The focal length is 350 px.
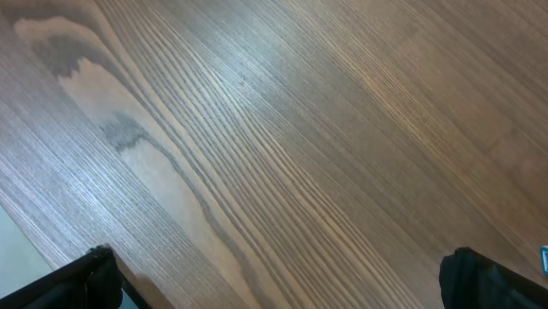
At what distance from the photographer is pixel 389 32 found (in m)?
0.42

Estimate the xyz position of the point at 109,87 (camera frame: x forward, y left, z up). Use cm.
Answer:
(42.7, 20.2, 8.2)

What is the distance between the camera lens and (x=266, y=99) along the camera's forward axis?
1.365 feet

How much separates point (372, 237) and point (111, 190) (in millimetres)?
311

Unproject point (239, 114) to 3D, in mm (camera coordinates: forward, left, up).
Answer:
(416, 42, 49)

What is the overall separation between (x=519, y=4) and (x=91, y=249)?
0.60 metres

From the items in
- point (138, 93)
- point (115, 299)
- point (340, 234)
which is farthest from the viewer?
point (138, 93)

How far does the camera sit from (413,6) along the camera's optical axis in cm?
42.0

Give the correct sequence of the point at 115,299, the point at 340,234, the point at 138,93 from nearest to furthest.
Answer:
the point at 115,299 → the point at 340,234 → the point at 138,93

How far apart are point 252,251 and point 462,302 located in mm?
328

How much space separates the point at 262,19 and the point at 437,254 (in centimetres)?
34.9

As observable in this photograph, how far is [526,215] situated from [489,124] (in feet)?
0.37

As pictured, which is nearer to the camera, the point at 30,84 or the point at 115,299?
the point at 115,299

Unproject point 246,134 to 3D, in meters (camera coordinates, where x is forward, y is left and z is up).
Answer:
(0.413, 0.032, 0.024)

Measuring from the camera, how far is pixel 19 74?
43.4 centimetres

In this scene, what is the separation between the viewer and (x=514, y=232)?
1.269 feet

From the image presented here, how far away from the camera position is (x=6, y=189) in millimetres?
420

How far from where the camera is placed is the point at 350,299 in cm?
38.9

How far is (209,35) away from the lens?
42.7cm

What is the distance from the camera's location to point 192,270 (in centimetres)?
40.1

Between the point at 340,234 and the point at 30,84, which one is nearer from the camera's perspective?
the point at 340,234

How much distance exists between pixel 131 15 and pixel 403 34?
13.45 inches
